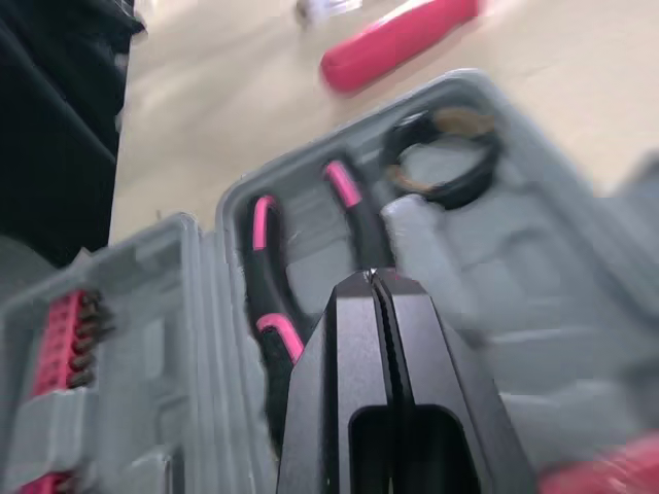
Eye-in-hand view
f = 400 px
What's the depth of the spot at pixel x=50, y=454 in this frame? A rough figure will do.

Maybe 6 inches.

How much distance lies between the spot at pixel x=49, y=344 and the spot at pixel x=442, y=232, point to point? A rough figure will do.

~7 inches

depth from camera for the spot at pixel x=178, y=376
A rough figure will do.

I'd estimate 6 inches.

